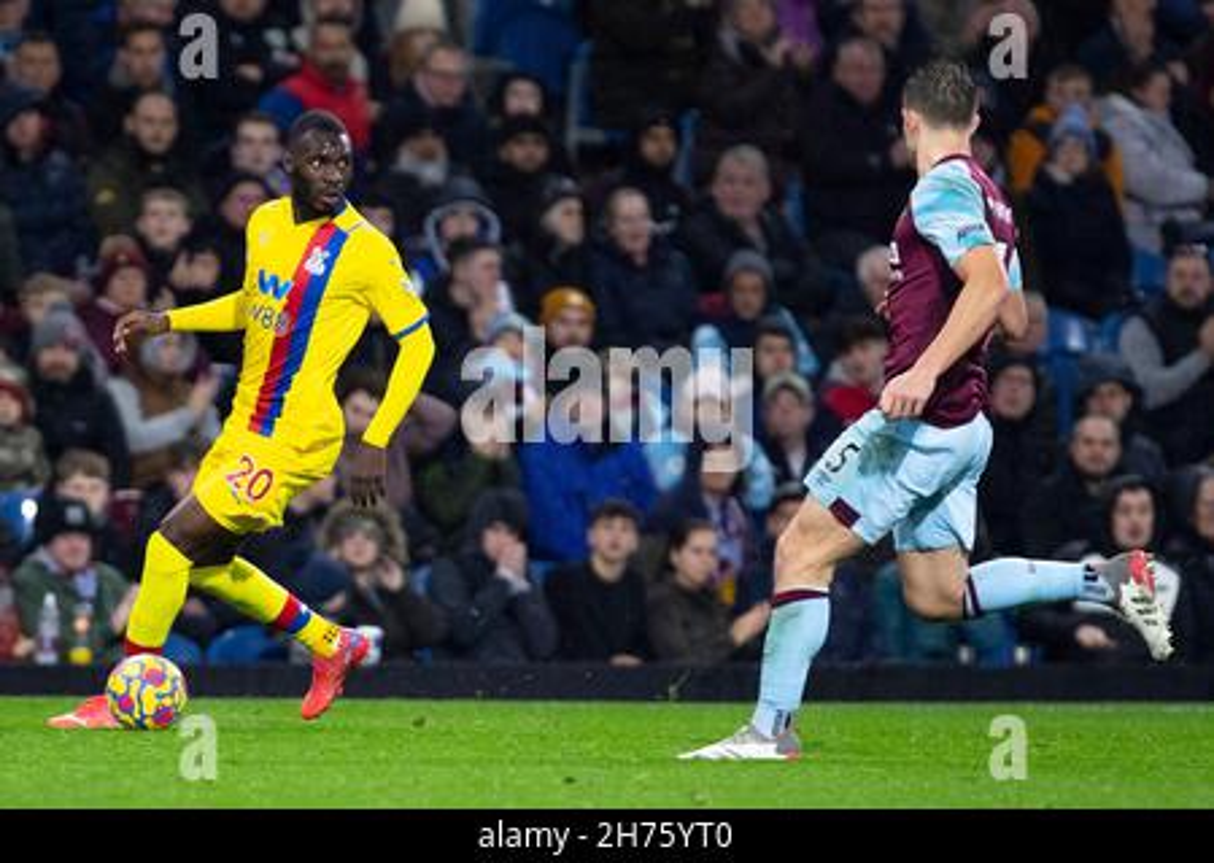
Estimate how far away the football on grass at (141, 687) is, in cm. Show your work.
Edges: (105, 691), (188, 691)
Real size: about 30.5 cm
Size in the image = 188 - 105 = 83 px
Focal length: about 3220 px
Depth = focal length * real size / size in the image = 3220 * 30.5 / 83 = 1183.3 cm
